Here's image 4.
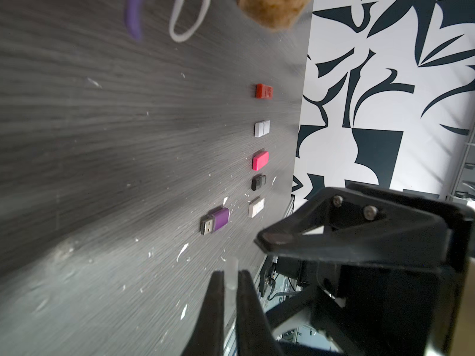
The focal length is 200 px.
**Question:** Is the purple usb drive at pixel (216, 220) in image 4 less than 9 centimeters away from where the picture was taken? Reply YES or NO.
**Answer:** NO.

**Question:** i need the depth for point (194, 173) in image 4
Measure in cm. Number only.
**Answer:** 16.2

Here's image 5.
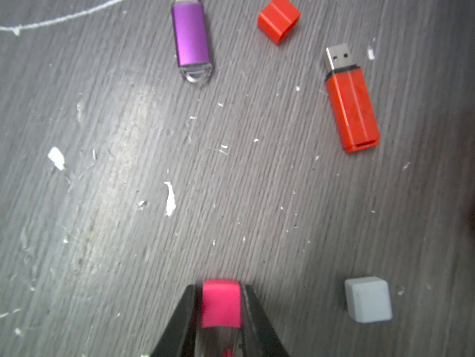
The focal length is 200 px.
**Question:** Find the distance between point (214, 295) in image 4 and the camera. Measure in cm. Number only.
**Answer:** 7.6

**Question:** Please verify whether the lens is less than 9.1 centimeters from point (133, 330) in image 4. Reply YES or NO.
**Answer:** NO.

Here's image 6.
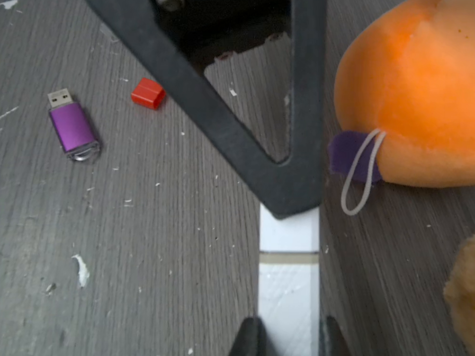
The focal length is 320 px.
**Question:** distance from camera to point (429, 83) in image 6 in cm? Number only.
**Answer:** 13.0

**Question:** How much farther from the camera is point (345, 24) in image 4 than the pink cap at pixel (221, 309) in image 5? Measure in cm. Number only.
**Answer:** 52.9

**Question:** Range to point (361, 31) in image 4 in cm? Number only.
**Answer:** 60.6

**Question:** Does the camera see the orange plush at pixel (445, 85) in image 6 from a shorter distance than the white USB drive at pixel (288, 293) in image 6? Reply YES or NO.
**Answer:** NO.

